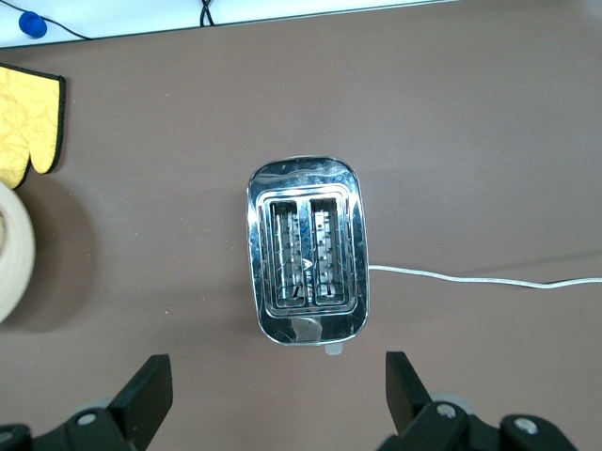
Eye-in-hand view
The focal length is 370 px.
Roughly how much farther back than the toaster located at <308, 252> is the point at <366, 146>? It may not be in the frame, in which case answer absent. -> 17.9 cm
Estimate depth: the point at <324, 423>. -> 66.2 cm
